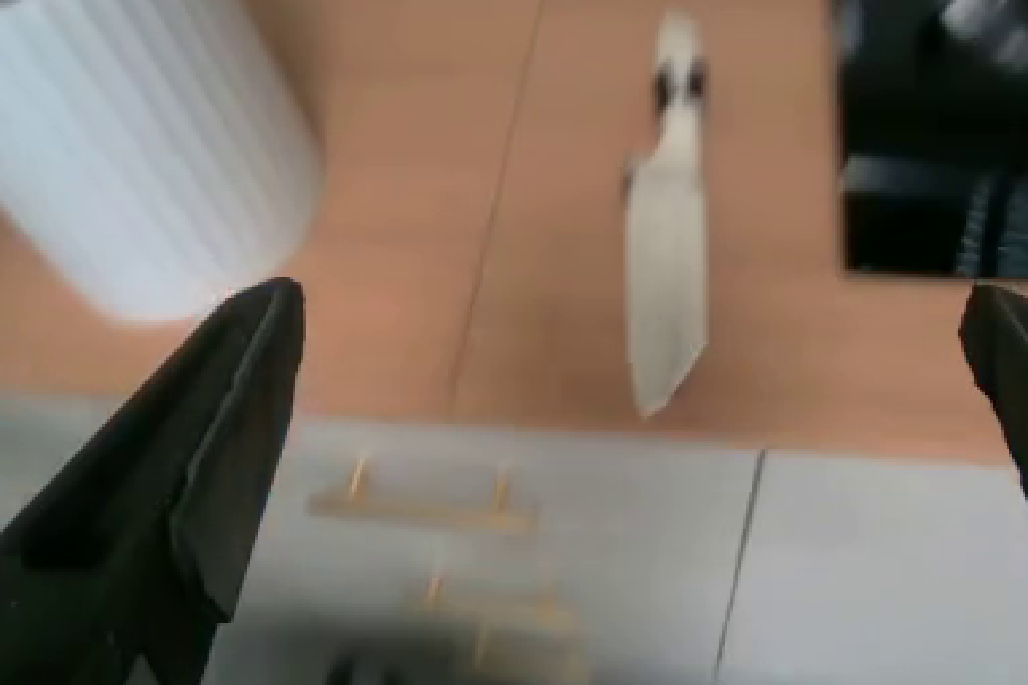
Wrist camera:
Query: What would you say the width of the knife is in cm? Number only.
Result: 4.4
